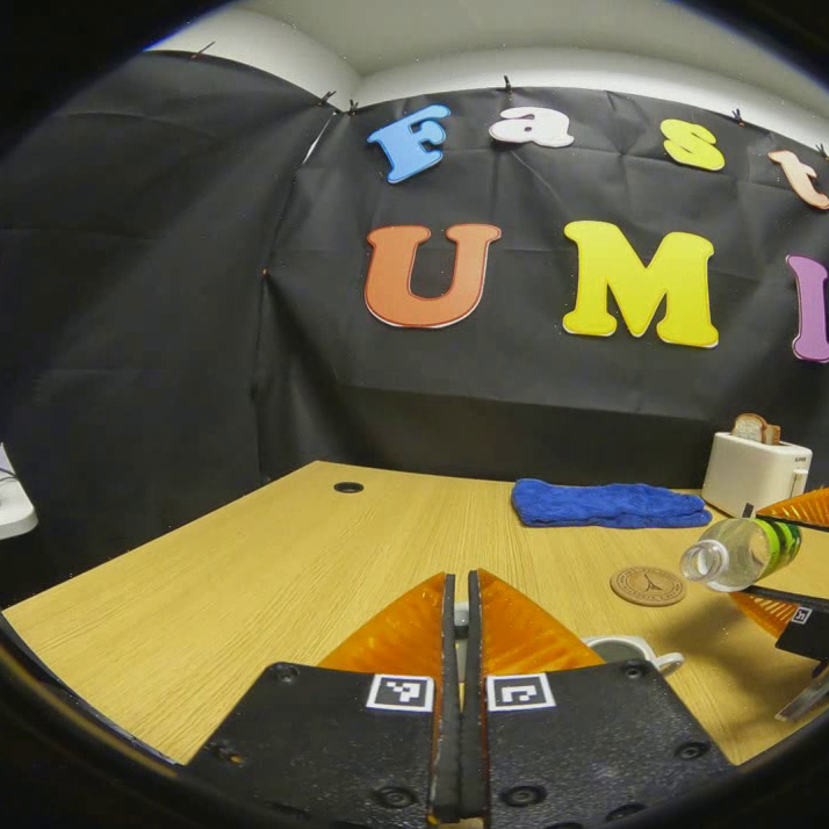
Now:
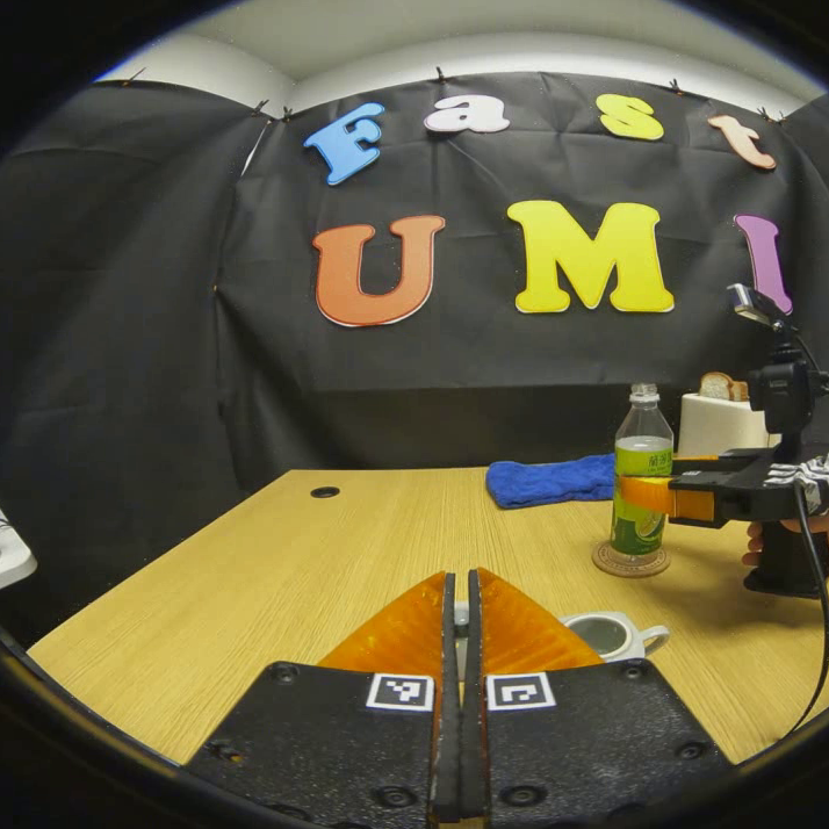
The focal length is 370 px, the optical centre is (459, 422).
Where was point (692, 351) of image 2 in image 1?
[730, 389]
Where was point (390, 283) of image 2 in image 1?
[440, 288]
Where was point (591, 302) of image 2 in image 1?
[637, 330]
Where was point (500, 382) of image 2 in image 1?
[539, 399]
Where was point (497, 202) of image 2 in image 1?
[555, 219]
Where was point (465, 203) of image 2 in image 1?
[522, 216]
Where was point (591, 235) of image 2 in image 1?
[645, 261]
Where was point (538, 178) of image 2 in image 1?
[597, 198]
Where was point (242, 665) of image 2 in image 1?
[242, 654]
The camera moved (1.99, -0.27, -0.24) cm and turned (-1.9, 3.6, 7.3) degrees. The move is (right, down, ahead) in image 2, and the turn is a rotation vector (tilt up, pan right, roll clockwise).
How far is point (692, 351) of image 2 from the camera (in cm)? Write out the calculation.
In image 1: (730, 389)
Lens distortion: too large to triangulate
Estimated depth ≈ 66.5 cm
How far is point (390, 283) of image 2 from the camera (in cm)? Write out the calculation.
In image 1: (440, 288)
Lens distortion: too large to triangulate
Estimated depth ≈ 74.8 cm
